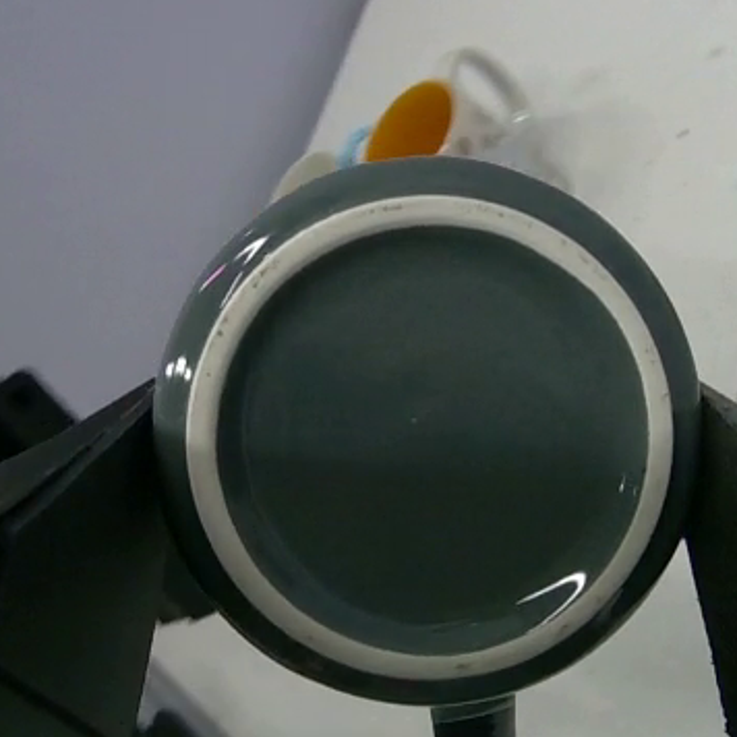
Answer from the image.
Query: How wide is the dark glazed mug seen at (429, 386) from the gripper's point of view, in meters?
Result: It measures about 0.07 meters.
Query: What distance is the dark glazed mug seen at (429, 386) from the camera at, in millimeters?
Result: Depth: 110 millimeters.
